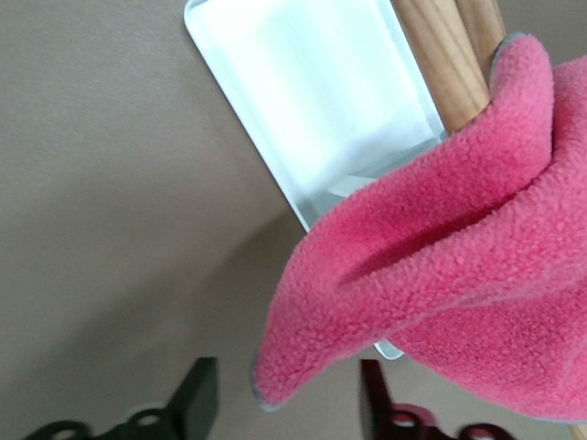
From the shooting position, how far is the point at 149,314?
0.228 metres

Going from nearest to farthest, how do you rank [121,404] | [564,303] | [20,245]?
[564,303], [20,245], [121,404]

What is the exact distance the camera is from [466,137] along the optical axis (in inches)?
4.47

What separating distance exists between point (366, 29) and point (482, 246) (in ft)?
0.554

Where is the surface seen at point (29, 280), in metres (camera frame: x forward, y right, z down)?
(0.208, -0.125, 0.029)

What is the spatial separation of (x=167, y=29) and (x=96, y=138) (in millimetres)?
62

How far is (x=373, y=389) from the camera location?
13.3 cm

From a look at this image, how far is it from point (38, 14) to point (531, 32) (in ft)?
0.930

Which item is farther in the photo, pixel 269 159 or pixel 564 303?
pixel 269 159

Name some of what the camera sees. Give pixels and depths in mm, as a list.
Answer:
- towel (490,258): 109 mm
- rods (433,28): 107 mm

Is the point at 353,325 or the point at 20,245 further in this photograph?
the point at 20,245

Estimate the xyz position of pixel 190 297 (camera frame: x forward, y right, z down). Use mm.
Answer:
(233, -55, 42)

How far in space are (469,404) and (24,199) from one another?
0.311 m

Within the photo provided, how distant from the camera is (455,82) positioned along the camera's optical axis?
0.111 meters

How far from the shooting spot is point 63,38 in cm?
19.6

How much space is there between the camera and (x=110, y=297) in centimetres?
22.1

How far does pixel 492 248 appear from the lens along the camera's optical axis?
0.359 feet

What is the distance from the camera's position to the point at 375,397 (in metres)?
0.129
